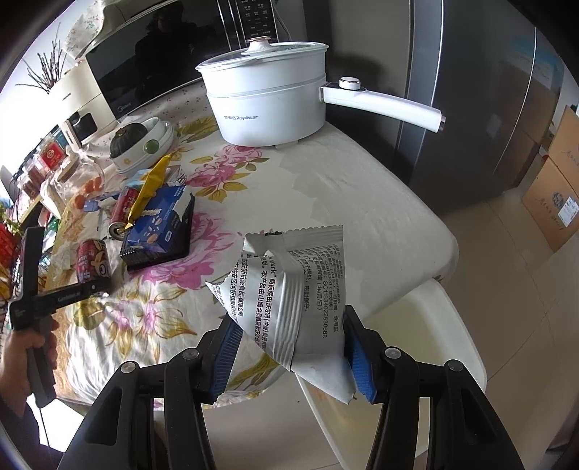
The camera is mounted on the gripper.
Query: how much deeper in the frame is the point at <384, 210> than the point at <339, 277>
In centimetres, please. Number only.
Result: 16.2
Query: Which is farther out, the point at <180, 260> or the point at <318, 149>?
Result: point at <318, 149>
Query: What distance is the point at <114, 310> from the camera at, in centimetres? Number only.
Result: 24.4
Query: How far does the camera sit from the point at <126, 253>, in centimetres? Number only.
Result: 24.5
Query: Tell me how far it is between the point at <126, 253> and the point at <318, 149>. In centimetres, please. Number only.
Result: 34.6
